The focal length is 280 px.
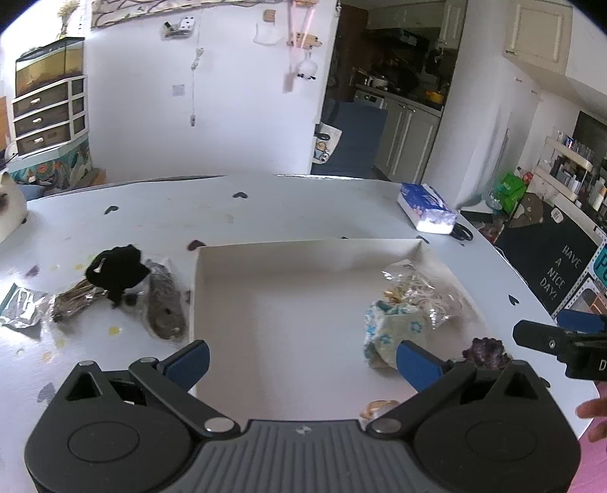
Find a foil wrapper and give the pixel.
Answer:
(23, 307)

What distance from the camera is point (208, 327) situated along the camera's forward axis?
0.289 m

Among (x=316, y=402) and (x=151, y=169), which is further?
(x=151, y=169)

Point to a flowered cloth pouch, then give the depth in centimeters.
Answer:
(391,326), 26.2 centimeters

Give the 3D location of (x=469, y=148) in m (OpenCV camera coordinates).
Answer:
(1.114, -0.858, 1.517)

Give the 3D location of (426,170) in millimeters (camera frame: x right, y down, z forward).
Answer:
(980, -840, 1971)

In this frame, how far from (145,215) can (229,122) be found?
0.954 m

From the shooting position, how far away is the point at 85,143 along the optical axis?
931 millimetres

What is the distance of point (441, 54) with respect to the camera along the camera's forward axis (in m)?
1.498

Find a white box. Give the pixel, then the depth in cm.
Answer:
(288,334), 30.1 cm

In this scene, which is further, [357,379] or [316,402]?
[357,379]

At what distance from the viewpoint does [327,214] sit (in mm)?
514

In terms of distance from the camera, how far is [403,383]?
0.273 meters

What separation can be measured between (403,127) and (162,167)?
2.007 m

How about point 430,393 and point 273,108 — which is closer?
point 430,393

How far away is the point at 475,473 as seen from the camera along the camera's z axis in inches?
1.50

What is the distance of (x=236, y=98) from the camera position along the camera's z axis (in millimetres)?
1087

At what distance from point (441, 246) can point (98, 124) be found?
1.484 meters

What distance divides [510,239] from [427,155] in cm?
98.0

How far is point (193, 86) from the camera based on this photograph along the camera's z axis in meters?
0.990
